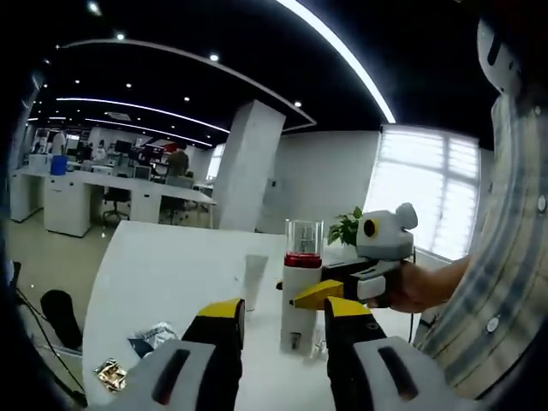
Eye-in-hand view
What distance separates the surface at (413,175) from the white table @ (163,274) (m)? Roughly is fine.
2.86 m
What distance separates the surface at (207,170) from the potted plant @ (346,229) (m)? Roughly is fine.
5.35 m
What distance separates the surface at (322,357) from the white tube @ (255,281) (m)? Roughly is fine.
0.25 m
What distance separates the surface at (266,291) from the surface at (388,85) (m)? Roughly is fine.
2.65 m
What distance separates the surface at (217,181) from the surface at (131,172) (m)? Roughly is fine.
2.00 m
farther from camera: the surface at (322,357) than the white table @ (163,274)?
no
